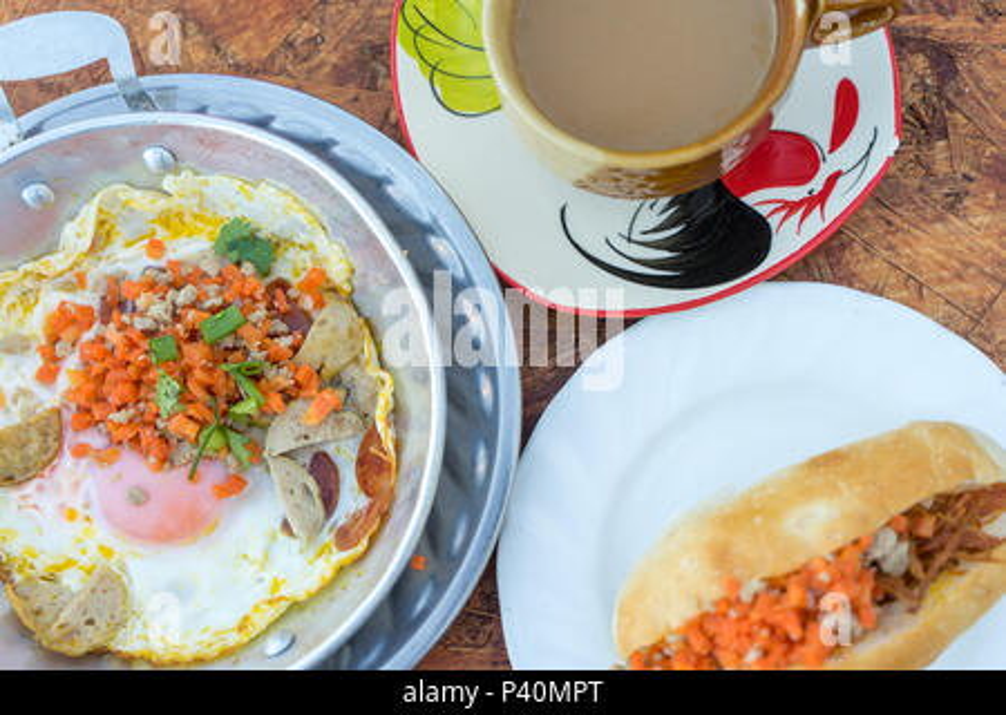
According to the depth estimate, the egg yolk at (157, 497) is 44.8 cm from the camera.
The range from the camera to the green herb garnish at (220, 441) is 44.3 cm.
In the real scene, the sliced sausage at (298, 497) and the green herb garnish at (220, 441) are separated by 3.2 cm, point to point.
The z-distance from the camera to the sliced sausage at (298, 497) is 43.9 cm.
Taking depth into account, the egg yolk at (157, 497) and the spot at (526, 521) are 12.4 cm apart.
